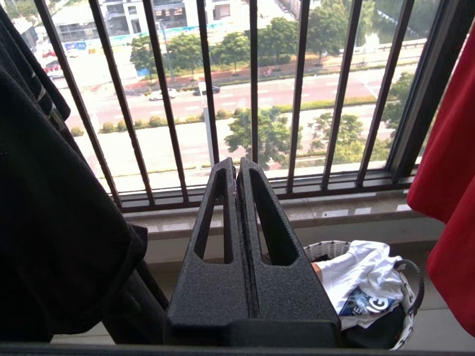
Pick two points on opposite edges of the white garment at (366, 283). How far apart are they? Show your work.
Real span: about 21.2 cm
Endpoints: (350, 245), (381, 316)
Span in the image = sqrt((381 - 350)^2 + (316 - 245)^2) = 77 px
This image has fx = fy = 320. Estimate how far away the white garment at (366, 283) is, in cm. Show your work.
Depth = focal length * real span / span in the image = 320 * 21.2 / 77 = 88.1 cm
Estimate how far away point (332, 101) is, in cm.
100.9
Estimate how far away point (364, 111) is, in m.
1.037
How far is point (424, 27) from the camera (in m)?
0.883
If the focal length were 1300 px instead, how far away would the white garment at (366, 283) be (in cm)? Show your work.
Depth = focal length * real span / span in the image = 1300 * 21.2 / 77 = 357.9 cm
